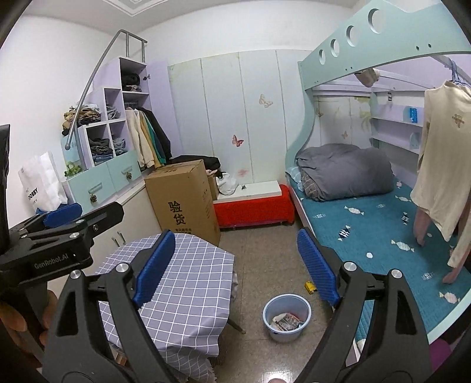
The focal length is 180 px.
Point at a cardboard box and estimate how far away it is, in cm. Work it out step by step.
Position in the image: (213, 186)
Opposite edges: (210, 175), (216, 200)
Span in the image = sqrt((216 - 210)**2 + (200 - 175)**2) = 26 px
Physical span ~ 24.9 cm
Depth = focal length * physical span / span in the image = 180 * 24.9 / 26 = 172.4 cm
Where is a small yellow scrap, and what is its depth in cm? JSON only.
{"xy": [309, 286], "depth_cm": 103.4}
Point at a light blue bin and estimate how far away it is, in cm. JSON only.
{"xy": [291, 303], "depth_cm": 80.9}
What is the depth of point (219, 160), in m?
1.982
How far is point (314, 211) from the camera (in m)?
1.237
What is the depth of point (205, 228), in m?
1.475
